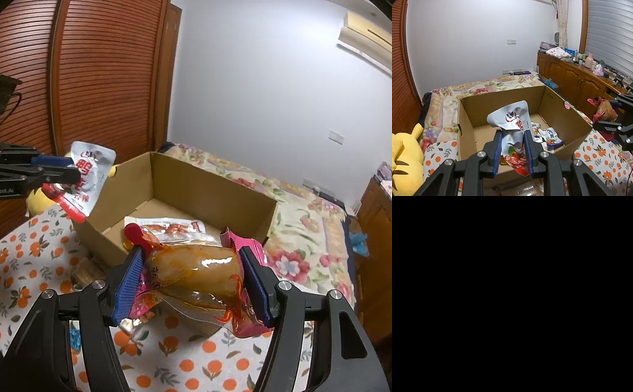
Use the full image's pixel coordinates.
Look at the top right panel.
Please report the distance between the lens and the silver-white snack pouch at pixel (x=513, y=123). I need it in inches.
The silver-white snack pouch at pixel (x=513, y=123) sits about 4.9in away.
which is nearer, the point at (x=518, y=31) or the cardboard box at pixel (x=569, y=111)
The closer one is the cardboard box at pixel (x=569, y=111).
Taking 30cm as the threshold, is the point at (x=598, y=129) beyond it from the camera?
No.
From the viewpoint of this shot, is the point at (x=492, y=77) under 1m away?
No.
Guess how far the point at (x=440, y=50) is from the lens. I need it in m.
Close to 1.415m.
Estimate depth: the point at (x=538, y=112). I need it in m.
Looks like 0.440m.
